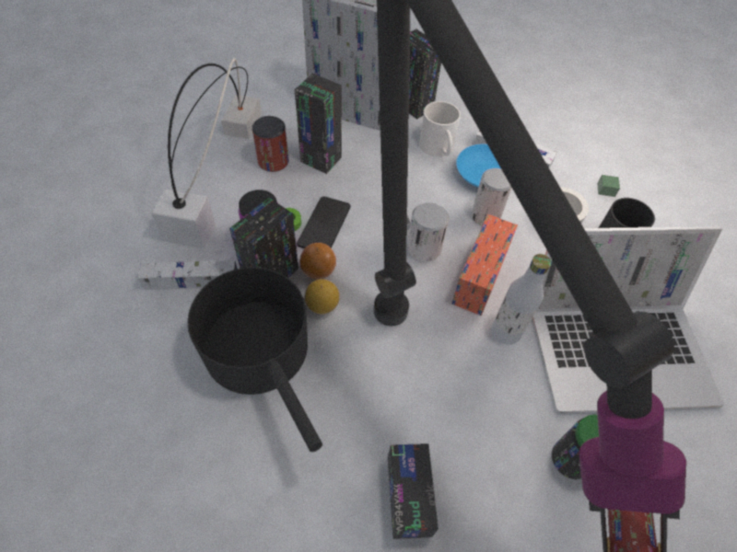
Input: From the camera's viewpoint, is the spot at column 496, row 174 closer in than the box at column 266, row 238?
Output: No
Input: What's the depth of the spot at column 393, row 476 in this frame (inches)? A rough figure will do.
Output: 33 in
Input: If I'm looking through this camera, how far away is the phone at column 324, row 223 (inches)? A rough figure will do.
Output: 47 in
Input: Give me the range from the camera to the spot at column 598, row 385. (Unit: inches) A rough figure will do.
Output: 40 in
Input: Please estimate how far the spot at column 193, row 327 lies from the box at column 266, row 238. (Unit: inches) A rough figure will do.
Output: 8 in
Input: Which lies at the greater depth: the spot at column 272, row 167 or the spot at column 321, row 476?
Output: The spot at column 272, row 167
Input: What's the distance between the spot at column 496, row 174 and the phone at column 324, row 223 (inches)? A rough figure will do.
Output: 15 in
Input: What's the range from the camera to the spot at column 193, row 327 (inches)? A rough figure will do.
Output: 38 in
